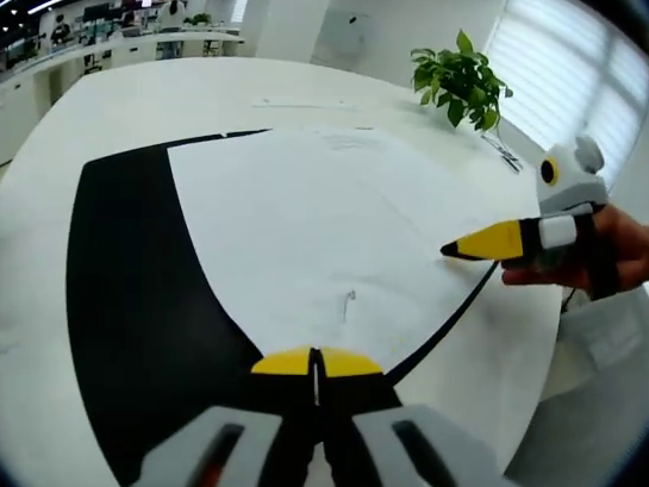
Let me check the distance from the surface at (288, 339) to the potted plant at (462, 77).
Around 0.929 meters.
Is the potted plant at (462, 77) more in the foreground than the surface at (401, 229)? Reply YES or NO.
NO
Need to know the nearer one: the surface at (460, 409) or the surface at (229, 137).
Closer: the surface at (460, 409)
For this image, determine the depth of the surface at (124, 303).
0.120 meters or so.
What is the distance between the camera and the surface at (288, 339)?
Roughly 0.140 meters.
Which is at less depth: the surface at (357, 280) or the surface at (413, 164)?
The surface at (357, 280) is closer to the camera.
